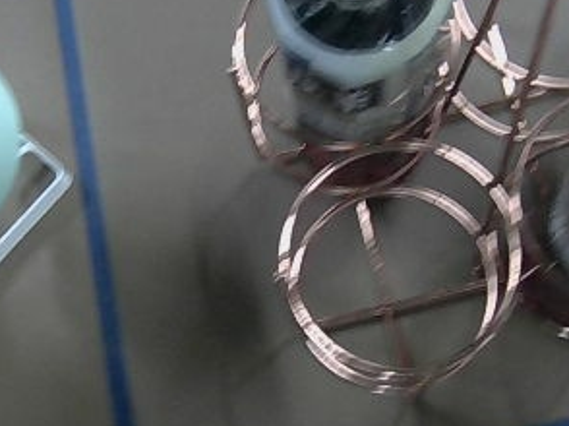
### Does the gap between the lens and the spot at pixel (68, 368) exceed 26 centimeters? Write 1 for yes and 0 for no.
1

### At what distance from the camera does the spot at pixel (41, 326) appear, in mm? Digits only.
447

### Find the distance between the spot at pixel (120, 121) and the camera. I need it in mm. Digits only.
474

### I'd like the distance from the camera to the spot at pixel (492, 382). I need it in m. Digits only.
0.423

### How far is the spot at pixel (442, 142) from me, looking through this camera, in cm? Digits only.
45.3

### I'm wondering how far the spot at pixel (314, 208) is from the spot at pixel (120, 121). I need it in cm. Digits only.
11.3

